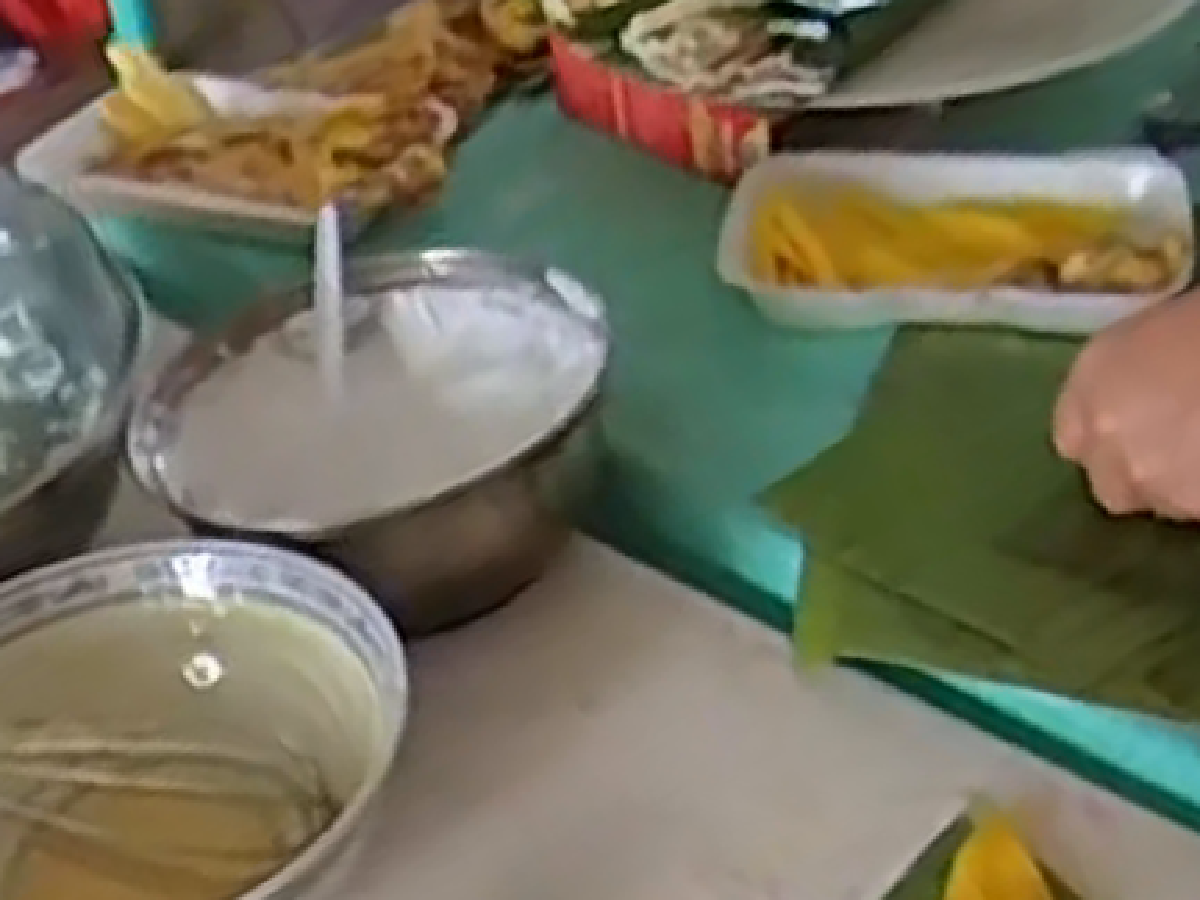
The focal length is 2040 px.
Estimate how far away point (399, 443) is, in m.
0.682
